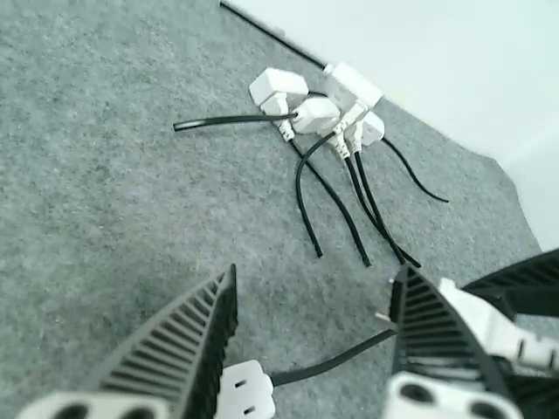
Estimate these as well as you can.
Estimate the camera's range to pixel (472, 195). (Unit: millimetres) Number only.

572

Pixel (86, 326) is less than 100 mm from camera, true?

No.

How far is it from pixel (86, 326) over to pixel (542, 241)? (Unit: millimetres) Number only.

697

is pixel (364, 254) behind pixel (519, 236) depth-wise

No.

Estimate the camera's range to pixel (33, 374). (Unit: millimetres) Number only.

155

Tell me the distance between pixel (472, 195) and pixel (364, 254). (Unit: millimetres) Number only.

324

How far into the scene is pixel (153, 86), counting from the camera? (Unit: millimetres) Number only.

281

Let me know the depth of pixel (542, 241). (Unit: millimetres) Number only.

643

